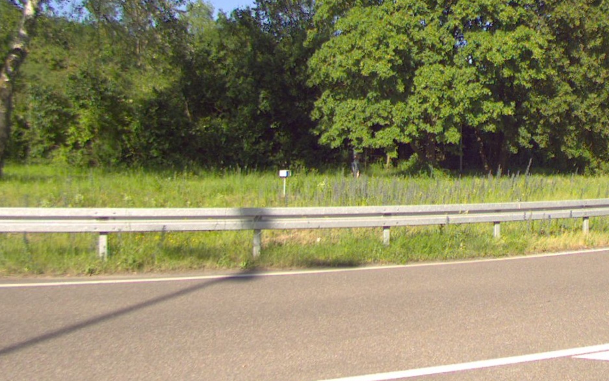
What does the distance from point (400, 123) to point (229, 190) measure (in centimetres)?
626

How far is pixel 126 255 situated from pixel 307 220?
2.43 metres

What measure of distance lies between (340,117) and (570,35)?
996cm

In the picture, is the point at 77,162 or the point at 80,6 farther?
the point at 77,162

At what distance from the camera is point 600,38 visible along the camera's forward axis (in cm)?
2046

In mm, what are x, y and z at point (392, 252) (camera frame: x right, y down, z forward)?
(1293, 873, 9393)

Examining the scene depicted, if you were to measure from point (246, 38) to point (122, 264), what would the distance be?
26743mm

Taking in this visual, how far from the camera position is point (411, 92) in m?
21.0

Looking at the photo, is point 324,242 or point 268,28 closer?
point 324,242

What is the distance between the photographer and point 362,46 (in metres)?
19.9

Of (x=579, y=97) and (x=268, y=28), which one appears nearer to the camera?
(x=579, y=97)

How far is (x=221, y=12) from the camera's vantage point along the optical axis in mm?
32865

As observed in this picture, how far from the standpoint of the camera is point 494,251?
386 inches

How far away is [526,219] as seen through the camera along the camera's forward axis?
12.2 meters

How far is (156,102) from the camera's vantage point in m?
30.5

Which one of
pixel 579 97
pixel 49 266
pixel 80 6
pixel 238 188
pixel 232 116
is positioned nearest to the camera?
pixel 49 266

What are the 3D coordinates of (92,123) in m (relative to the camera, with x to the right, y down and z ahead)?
(-9.61, -3.04, 31.79)

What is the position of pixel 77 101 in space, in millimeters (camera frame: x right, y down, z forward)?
(-10063, -3915, 31155)

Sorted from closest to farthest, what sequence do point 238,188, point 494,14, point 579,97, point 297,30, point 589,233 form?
point 589,233
point 238,188
point 494,14
point 579,97
point 297,30

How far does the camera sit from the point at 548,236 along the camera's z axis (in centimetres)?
1029

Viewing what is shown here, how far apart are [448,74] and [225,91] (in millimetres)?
15461

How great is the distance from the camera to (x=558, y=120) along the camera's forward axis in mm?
21512

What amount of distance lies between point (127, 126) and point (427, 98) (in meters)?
16.6
